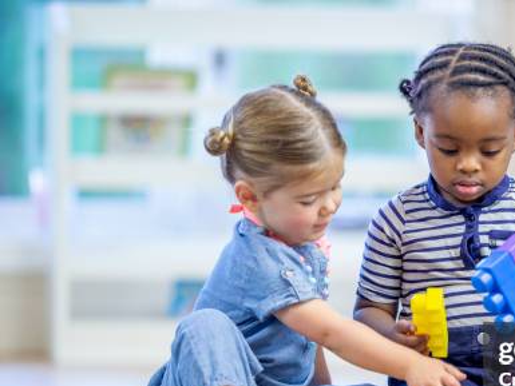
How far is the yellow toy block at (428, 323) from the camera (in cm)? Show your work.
Opposite edges: (429, 287), (437, 358)
Actual span ≈ 8.7 cm
Span in the image = √((437 - 429)² + (358 - 287)²) = 71 px
Focal length ≈ 2920 px
Distance from the camera = focal length · actual span / span in the image = 2920 · 8.7 / 71 = 357.8 cm
